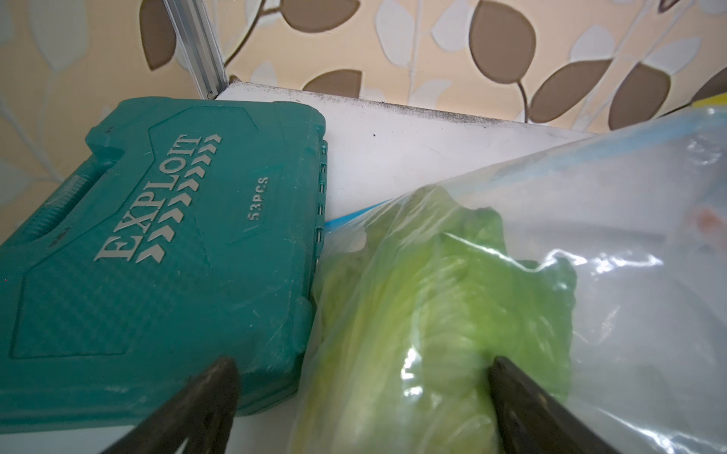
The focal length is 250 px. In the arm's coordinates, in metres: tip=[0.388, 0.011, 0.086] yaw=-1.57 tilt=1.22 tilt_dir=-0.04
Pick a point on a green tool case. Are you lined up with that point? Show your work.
Green tool case: pixel (157, 236)
Where the gripper would land if lowered vertically: (358, 384)
Gap right in the image: about -0.120 m
Gap up in the image: about 0.070 m
Image right, in the arm's axes = (cos(yaw), sin(yaw)) = (cos(-1.57), sin(-1.57)) = (0.001, -1.000)
Image up, in the arm's axes = (-sin(yaw), cos(yaw)) = (1.000, 0.001)
Move = gap right * image right + gap up * image up = -0.120 * (0.001, -1.000) + 0.070 * (1.000, 0.001) = (0.070, 0.120) m
Target = tip + move = (0.388, 0.011) + (0.070, 0.120) = (0.458, 0.131) m
Length of the move = sqrt(0.070^2 + 0.120^2) = 0.139 m
Lined up (within 0.02 m)? 0.139 >= 0.02, so no
